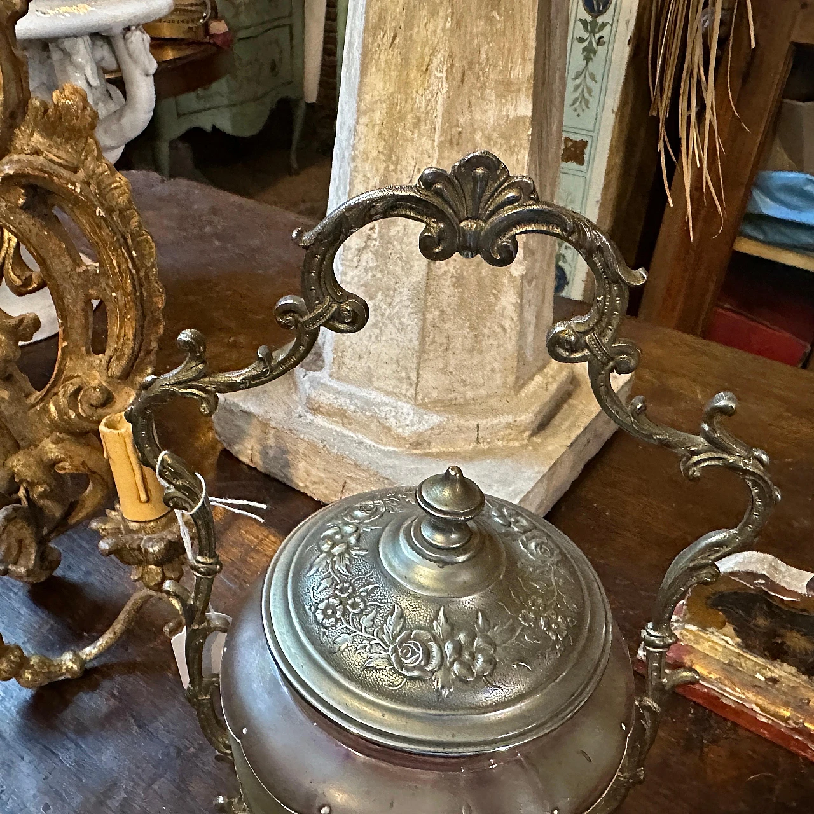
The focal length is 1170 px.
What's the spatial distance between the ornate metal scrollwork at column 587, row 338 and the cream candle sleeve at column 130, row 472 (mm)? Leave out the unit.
228
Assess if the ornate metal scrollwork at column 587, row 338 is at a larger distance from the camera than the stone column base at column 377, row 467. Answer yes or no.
No
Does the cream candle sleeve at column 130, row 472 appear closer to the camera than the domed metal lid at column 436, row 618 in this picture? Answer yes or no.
No
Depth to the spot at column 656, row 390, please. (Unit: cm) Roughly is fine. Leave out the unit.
75
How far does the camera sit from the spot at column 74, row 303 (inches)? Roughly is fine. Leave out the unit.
22
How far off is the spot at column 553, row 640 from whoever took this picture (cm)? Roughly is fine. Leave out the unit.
42
